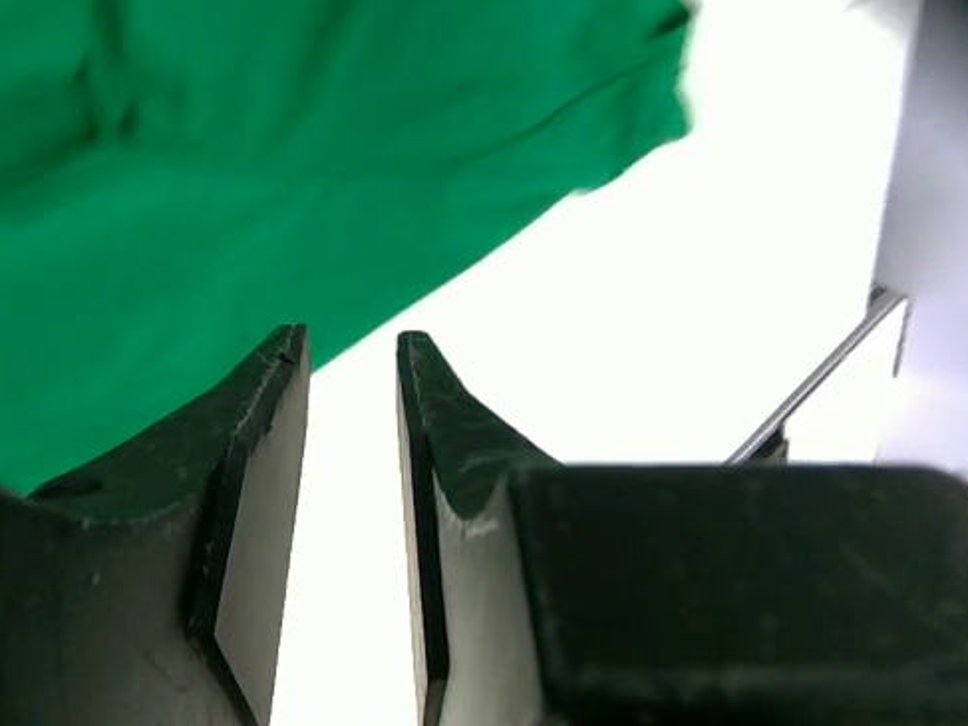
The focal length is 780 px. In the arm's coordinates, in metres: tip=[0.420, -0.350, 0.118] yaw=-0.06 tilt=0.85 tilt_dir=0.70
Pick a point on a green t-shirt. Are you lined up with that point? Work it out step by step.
Green t-shirt: at (152, 70)
Going straight down, the gripper lands at: (154, 234)
Error right in the image ≈ 0.002 m
Error up in the image ≈ 0.044 m
Image right, in the arm's axes = (cos(yaw), sin(yaw)) = (cos(-0.06), sin(-0.06)) = (0.998, -0.060)
Image up, in the arm's axes = (-sin(yaw), cos(yaw)) = (0.060, 0.998)
Move = error right · image right + error up · image up = 0.002 · (0.998, -0.060) + 0.044 · (0.060, 0.998) = (0.005, 0.044) m
Goal = tip + move = (0.420, -0.350) + (0.005, 0.044) = (0.425, -0.306) m
Length of the move = √(0.005² + 0.044²) = 0.044 m
Lined up (within 0.02 m)? 0.044 ≥ 0.02, so no
